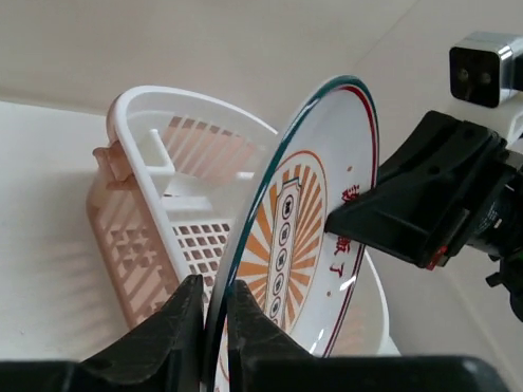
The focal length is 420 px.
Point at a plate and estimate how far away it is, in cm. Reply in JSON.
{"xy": [299, 269], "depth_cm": 23.7}
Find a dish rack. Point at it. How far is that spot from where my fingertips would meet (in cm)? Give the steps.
Where the fingertips would meet: pixel (214, 286), depth ≈ 14.9 cm
Dish rack: pixel (184, 151), depth ≈ 60.2 cm
Forward = object depth − fingertip depth = 60.2 − 14.9 = 45.3 cm
Right of the fingertips ≈ -6.2 cm
Down from the fingertips ≈ -14.7 cm
Straight-line distance = √(forward² + right² + down²) = √(45.3² + (-6.2)² + (-14.7)²) = 48.0 cm
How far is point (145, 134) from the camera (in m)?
0.53
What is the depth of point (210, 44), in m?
0.65
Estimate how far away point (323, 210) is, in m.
0.25
